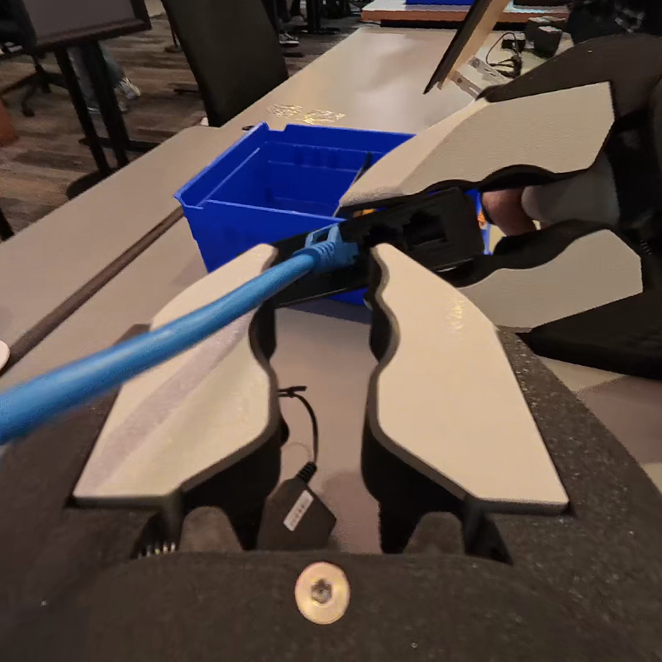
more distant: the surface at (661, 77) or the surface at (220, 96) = The surface at (220, 96).
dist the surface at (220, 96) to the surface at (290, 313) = 96.5 centimeters.
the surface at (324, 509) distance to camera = 28.1 centimeters.
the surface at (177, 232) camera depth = 55.3 centimeters.
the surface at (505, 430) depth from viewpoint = 7.6 centimeters.
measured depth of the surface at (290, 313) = 44.4 centimeters.
